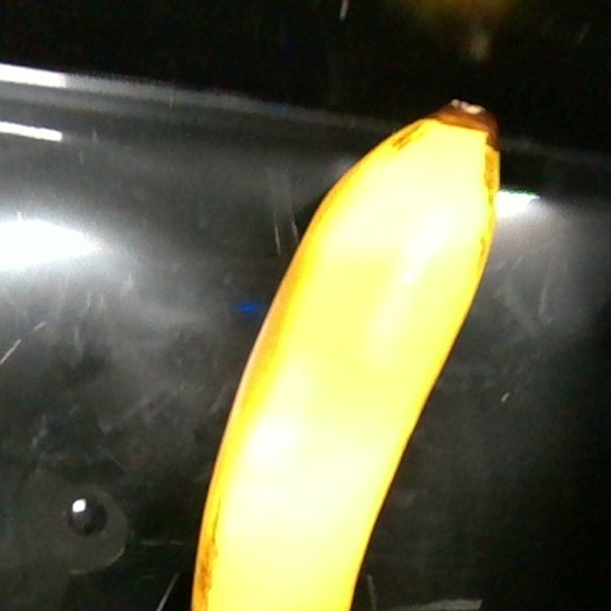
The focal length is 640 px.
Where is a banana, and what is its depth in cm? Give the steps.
Location: (380, 285)
Endpoints: (232, 408), (398, 461)
Span in the image = sqrt((398 - 232)^2 + (461 - 408)^2) = 174 px
Real span: about 3.4 cm
Distance = focal length * real span / span in the image = 640 * 3.4 / 174 = 12.5 cm
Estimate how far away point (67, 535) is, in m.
0.17
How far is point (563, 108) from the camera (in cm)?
14.5
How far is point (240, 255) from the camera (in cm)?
16.2
